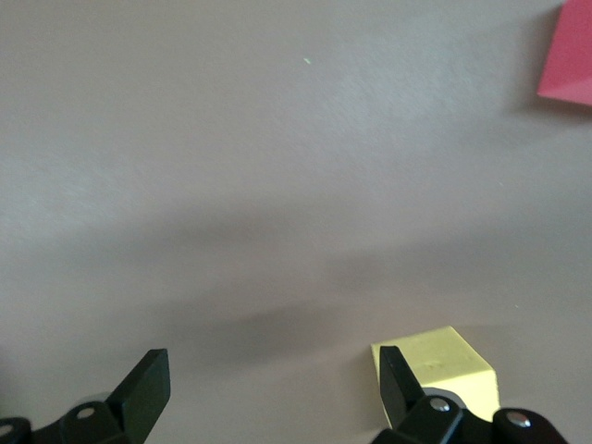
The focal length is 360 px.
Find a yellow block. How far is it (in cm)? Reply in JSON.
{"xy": [442, 361], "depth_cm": 23.6}
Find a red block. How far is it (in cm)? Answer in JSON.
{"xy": [566, 80], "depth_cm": 21.4}
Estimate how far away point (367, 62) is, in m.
0.237
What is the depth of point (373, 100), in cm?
24.1
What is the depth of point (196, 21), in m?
0.233
